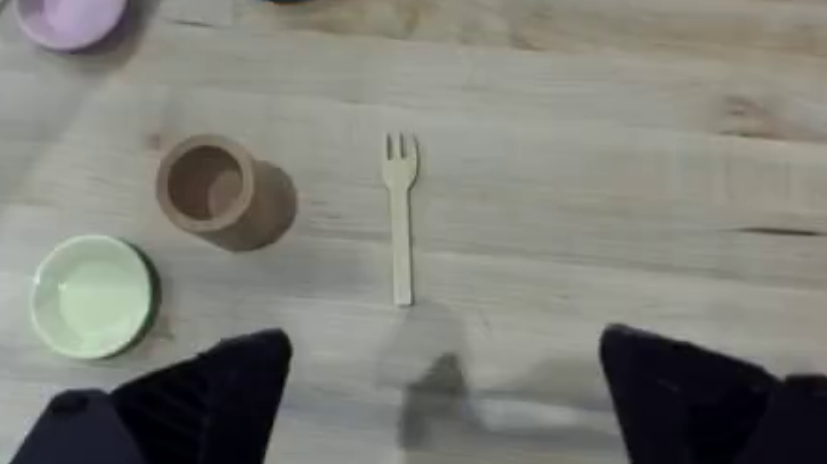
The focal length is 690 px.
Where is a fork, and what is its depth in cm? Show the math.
Location: (400, 155)
Opposite edges: (400, 134), (400, 304)
Span in the image = 304 − 134 = 170 px
Physical span ≈ 11.0 cm
Distance from the camera = focal length × physical span / span in the image = 690 × 11.0 / 170 = 44.6 cm
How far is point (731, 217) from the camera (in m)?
0.425
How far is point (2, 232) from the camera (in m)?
0.454
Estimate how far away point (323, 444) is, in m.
0.425
